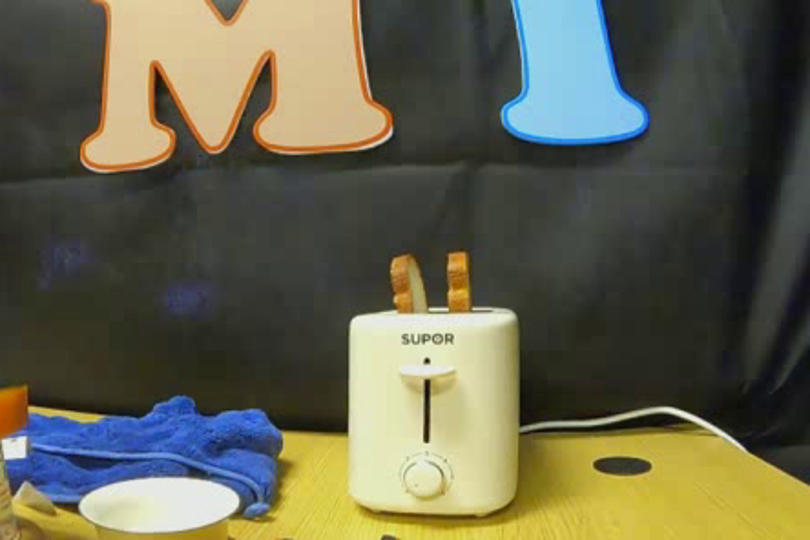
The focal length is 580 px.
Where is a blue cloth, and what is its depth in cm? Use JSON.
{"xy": [176, 444], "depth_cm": 43.2}
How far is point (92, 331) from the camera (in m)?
0.705
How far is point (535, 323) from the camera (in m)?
0.603
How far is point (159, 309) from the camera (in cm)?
68.3
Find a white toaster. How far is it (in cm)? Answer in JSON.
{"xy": [436, 362], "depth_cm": 39.5}
